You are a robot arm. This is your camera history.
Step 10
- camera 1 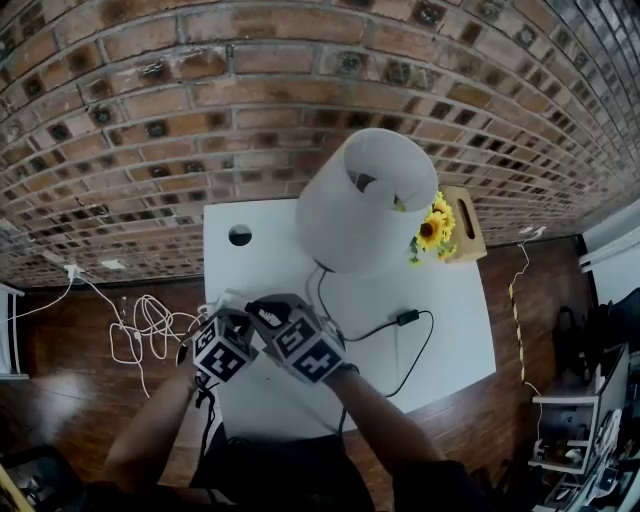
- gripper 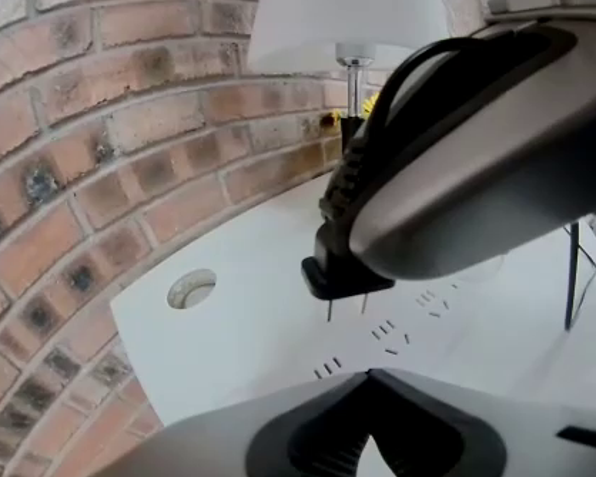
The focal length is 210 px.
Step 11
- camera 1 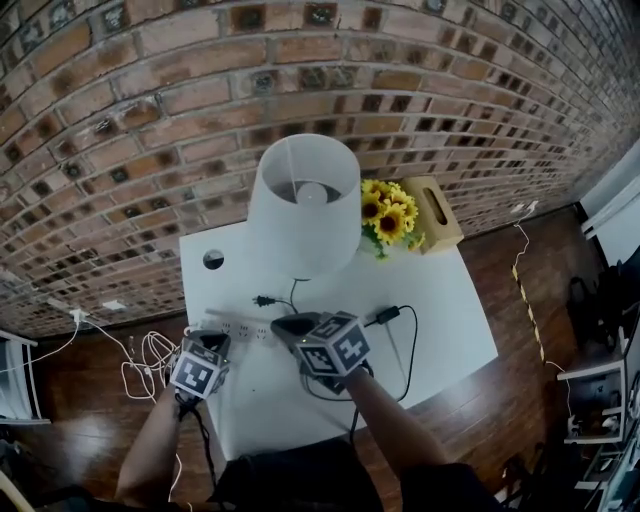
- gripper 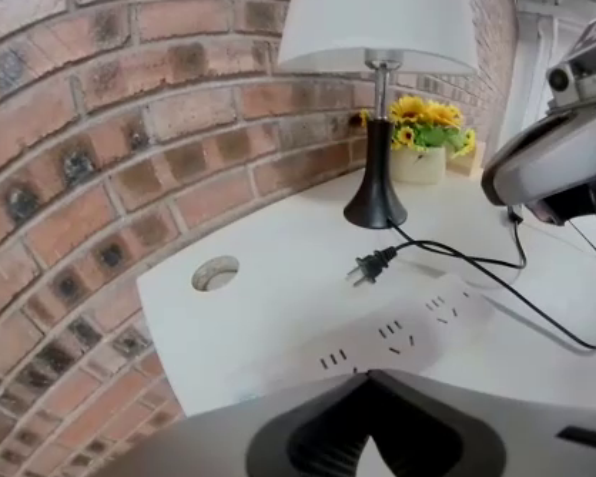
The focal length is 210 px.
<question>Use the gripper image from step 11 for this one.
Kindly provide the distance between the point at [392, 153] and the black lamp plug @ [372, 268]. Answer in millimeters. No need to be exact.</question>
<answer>Around 298 mm</answer>
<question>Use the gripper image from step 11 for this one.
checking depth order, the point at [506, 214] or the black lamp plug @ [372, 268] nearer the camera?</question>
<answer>The black lamp plug @ [372, 268]</answer>
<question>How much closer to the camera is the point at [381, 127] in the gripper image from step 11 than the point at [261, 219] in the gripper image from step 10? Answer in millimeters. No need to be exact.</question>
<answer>101 mm</answer>
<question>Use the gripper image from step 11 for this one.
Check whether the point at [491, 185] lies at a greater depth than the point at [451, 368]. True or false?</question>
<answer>False</answer>
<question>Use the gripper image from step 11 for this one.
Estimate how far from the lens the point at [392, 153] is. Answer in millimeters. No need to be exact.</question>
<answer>Around 381 mm</answer>
